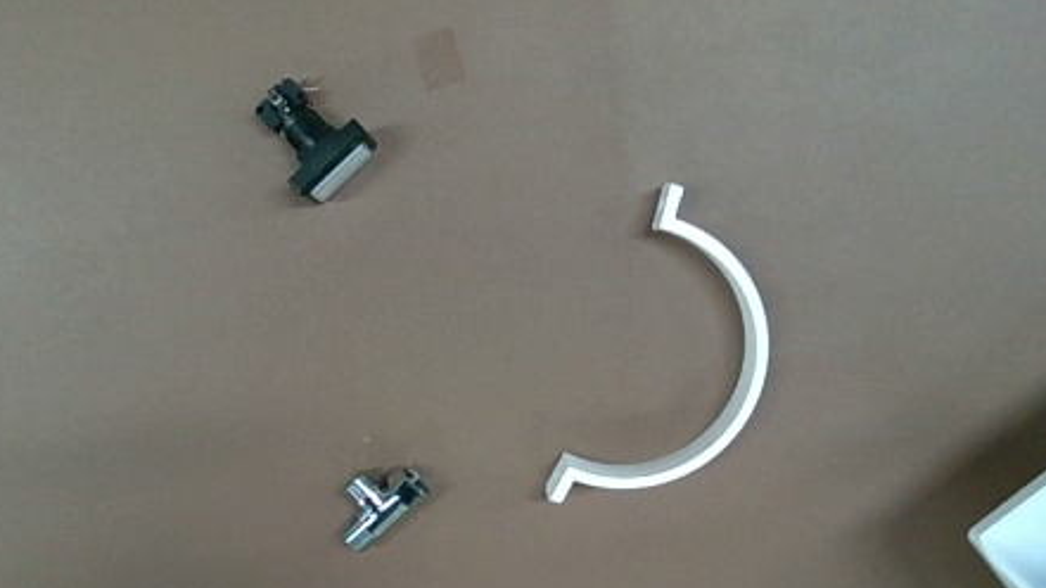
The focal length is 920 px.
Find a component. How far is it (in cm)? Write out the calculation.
Location: (330, 155)
Opposite edges: (269, 98), (349, 178)
Apparent size = √((349 - 269)² + (178 - 98)²) = 113 px
Actual size ≈ 6.3 cm
Depth = focal length × actual size / apparent size = 920 × 6.3 / 113 = 51.3 cm
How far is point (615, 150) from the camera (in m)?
0.522
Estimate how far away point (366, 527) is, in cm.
55.2
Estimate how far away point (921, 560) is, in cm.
56.8
